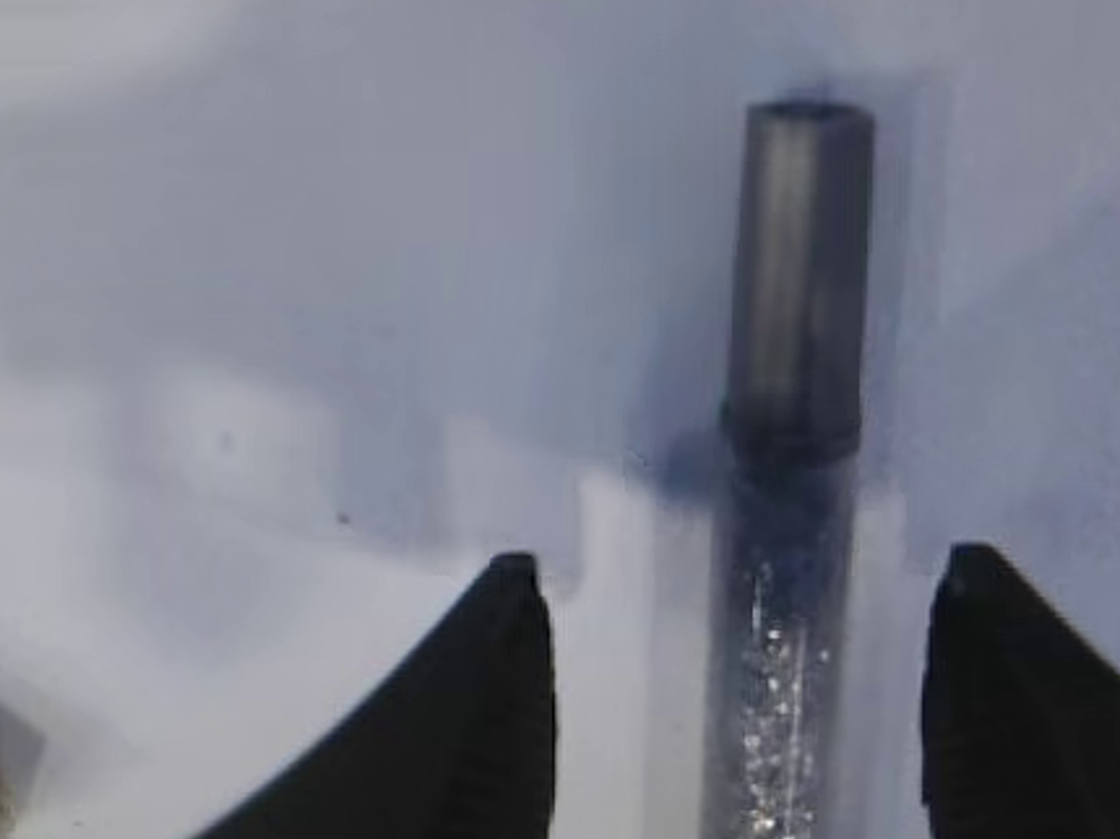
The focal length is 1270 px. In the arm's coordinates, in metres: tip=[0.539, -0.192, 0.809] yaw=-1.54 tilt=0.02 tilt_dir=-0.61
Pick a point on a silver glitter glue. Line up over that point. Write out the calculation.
Silver glitter glue: pixel (787, 525)
Where the gripper would land: (731, 564)
Gap right in the image ≈ 0.005 m
Gap up in the image ≈ 0.004 m
Image right, in the arm's axes = (cos(yaw), sin(yaw)) = (cos(-1.54), sin(-1.54)) = (0.031, -1.000)
Image up, in the arm's axes = (-sin(yaw), cos(yaw)) = (1.000, 0.031)
Move = gap right * image right + gap up * image up = 0.005 * (0.031, -1.000) + 0.004 * (1.000, 0.031) = (0.004, -0.005) m
Goal = tip + move = (0.539, -0.192) + (0.004, -0.005) = (0.543, -0.197) m
Length of the move = sqrt(0.004^2 + (-0.005)^2) = 0.006 m
Lined up already (within 0.02 m)? 0.006 < 0.02, so yes
